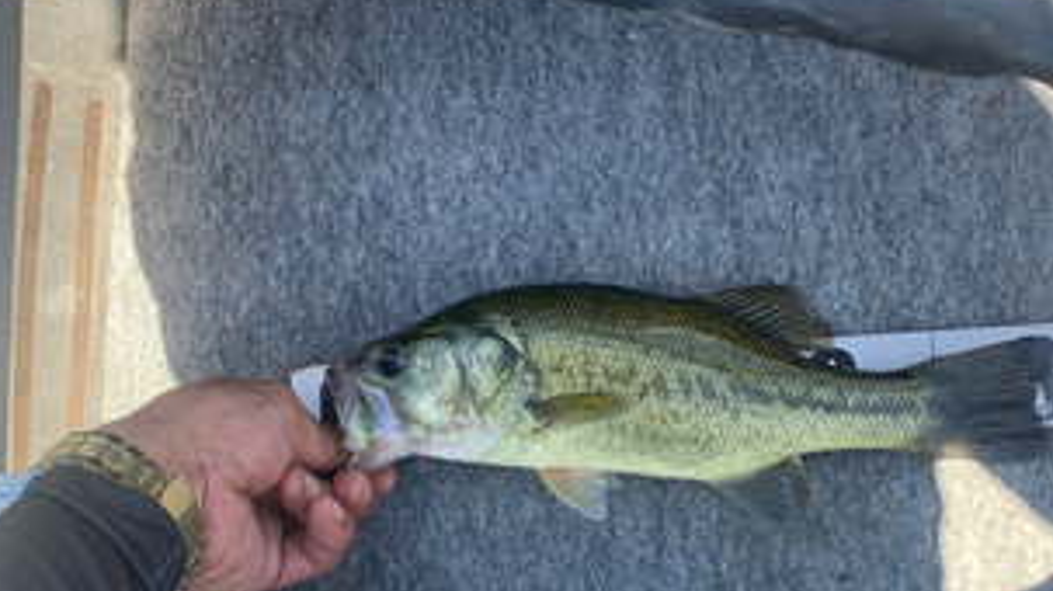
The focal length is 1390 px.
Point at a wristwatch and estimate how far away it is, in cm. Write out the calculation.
Location: (140, 481)
Endpoints: (67, 436), (203, 551)
Apparent span = sqrt((203 - 67)**2 + (551 - 436)**2) = 178 px
Actual span ~ 6.5 cm
Distance from the camera = focal length * actual span / apparent span = 1390 * 6.5 / 178 = 50.8 cm
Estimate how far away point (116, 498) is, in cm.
49.3
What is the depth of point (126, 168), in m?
0.73
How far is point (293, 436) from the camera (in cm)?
59.1
